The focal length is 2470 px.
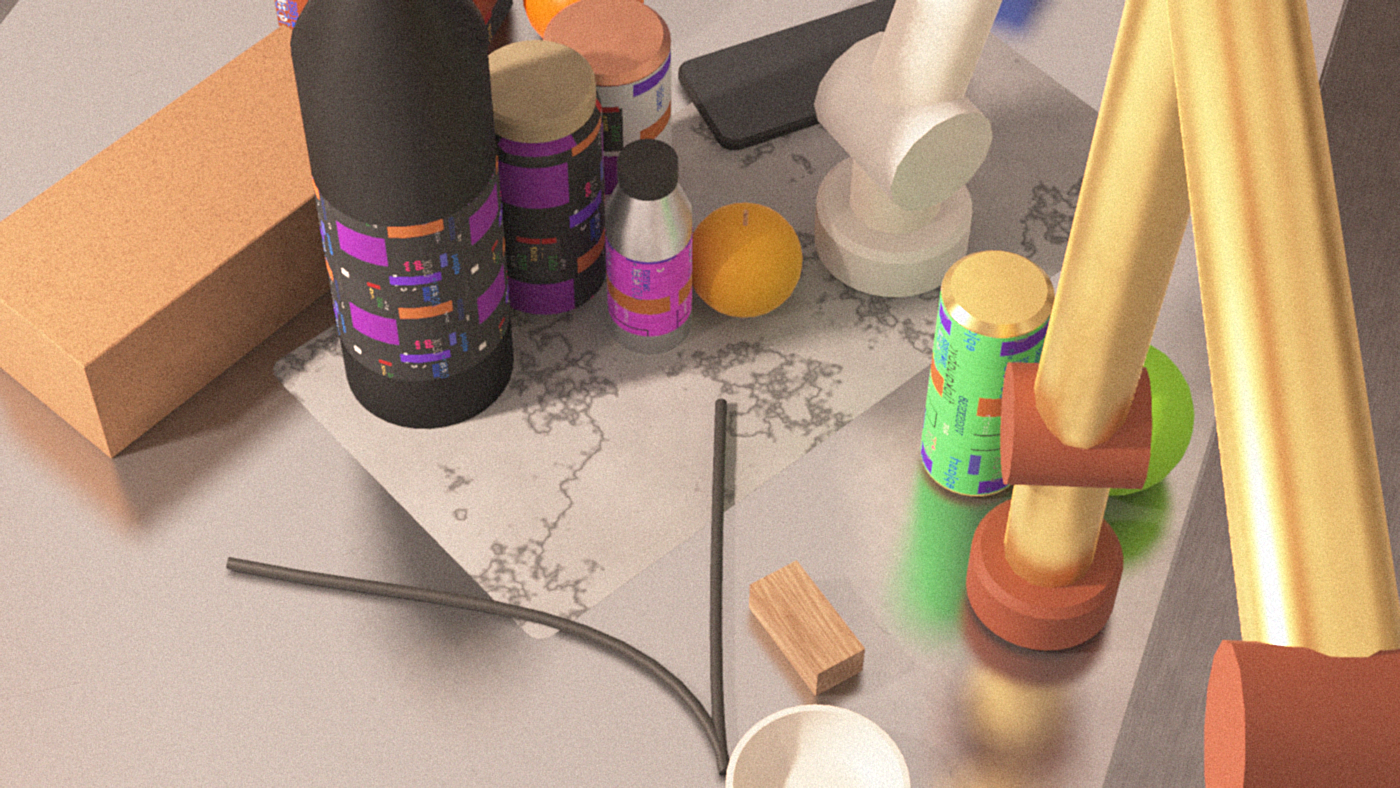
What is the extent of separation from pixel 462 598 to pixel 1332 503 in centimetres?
60.4

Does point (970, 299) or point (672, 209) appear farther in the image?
point (672, 209)

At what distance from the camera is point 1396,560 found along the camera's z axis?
2.245 metres

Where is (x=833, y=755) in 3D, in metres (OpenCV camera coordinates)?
(0.062, 0.167, 1.141)

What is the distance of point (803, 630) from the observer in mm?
1166

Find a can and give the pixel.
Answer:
[975,360]

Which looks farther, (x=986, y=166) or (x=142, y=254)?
(x=986, y=166)

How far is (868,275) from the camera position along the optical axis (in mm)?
1305

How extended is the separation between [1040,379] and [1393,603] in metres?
0.407

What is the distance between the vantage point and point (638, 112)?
1271 mm

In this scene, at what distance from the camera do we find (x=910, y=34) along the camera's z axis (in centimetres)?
121.1

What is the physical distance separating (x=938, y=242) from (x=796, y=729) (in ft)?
0.964

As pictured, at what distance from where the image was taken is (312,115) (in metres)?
1.106

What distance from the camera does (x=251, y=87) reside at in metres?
1.308

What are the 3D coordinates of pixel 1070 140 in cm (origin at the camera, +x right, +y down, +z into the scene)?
(20.9, -14.3, 139.1)

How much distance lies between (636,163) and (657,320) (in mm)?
99

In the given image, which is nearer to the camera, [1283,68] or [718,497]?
[1283,68]

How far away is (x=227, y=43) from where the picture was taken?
4.709 feet
